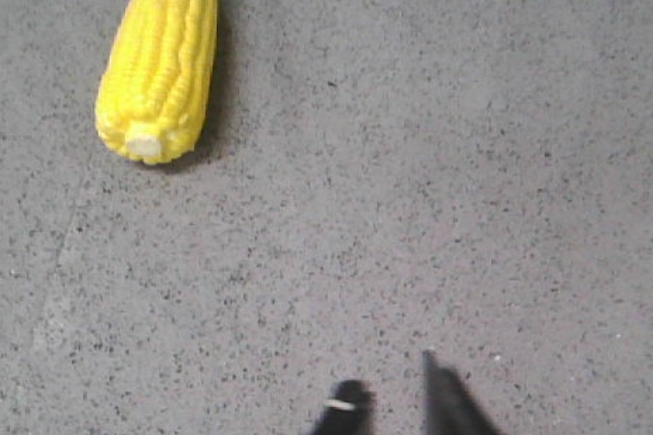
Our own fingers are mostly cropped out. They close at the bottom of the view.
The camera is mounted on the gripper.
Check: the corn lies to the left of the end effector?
Yes

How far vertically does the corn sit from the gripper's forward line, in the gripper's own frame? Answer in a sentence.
In the gripper's frame, the corn sits relative to its pointing line, up or down, at 22 mm up.

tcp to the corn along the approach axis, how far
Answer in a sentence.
The forward distance from the fingertips along the gripper's pointing direction to the corn is 232 mm.

